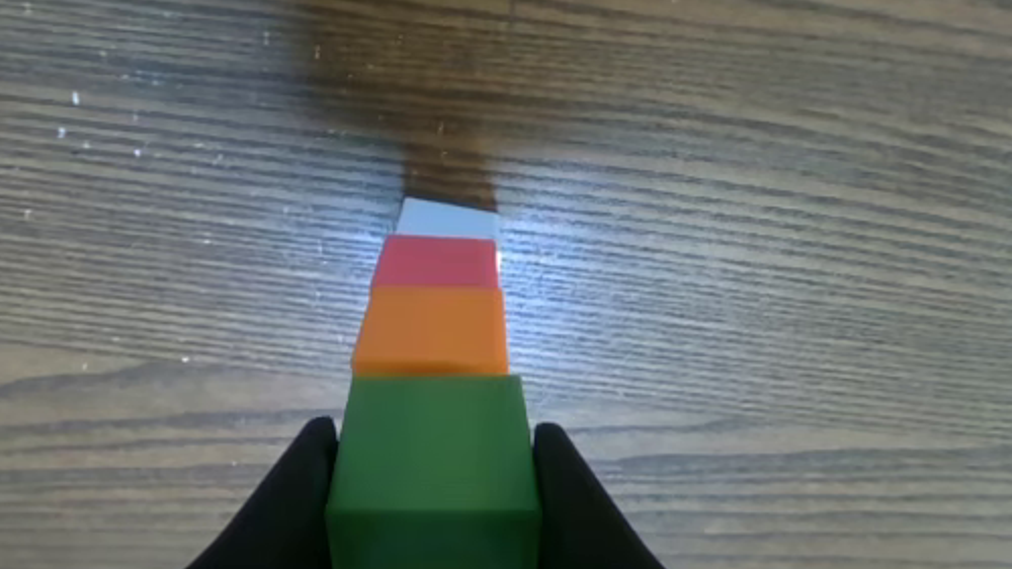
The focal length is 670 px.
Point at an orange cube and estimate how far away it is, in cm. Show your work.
Location: (434, 335)
Edge pixels: (361, 331), (504, 331)
Span in the image = 504 - 361 = 143 px
Real span: about 2.4 cm
Distance from the camera = focal length * real span / span in the image = 670 * 2.4 / 143 = 11.2 cm
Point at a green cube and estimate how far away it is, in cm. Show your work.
Location: (434, 499)
Edge pixels: (330, 494), (537, 494)
Span in the image = 537 - 330 = 207 px
Real span: about 2.4 cm
Distance from the camera = focal length * real span / span in the image = 670 * 2.4 / 207 = 7.8 cm
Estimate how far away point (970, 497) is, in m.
0.208
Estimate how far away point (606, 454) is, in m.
0.207
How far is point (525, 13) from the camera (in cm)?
15.7
